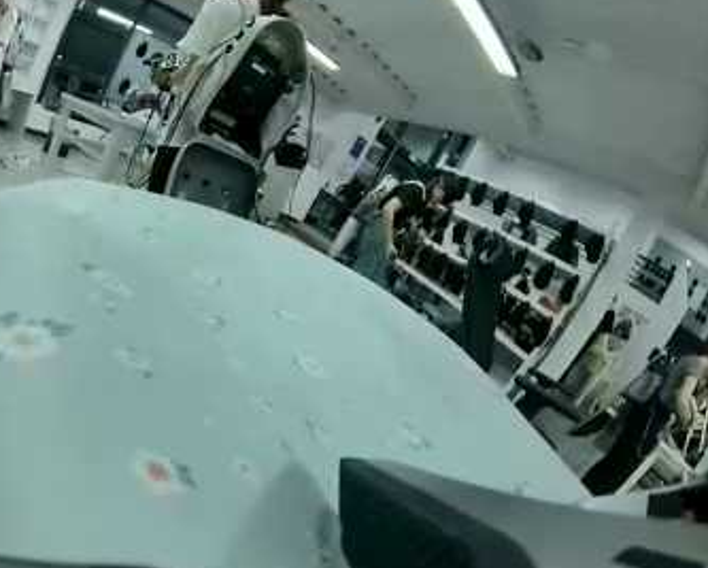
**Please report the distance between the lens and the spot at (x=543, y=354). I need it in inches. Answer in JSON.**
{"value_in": 116}

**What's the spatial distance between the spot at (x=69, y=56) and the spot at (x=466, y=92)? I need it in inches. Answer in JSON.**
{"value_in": 216}

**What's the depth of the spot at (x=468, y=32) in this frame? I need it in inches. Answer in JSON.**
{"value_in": 100}

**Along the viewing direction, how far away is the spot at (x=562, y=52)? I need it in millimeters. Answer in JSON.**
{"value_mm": 2121}

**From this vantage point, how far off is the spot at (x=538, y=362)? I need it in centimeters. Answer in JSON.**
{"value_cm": 295}

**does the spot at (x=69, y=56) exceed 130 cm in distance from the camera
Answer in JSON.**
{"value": true}

